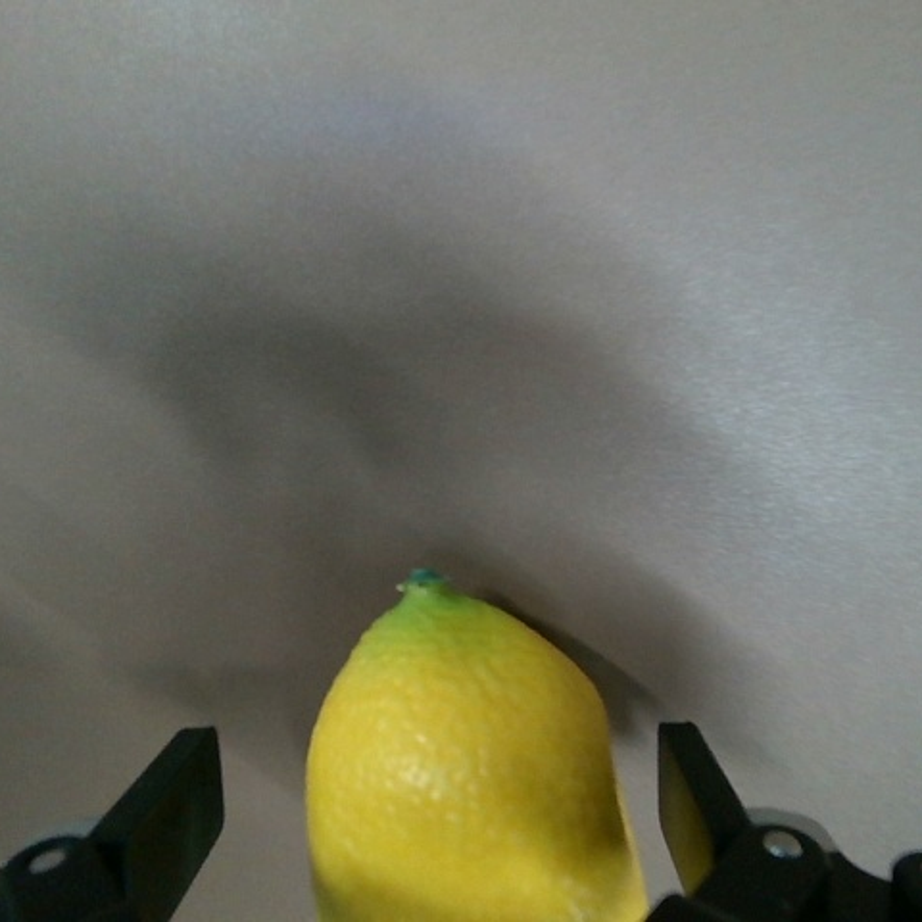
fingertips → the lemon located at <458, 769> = 4.6 centimeters
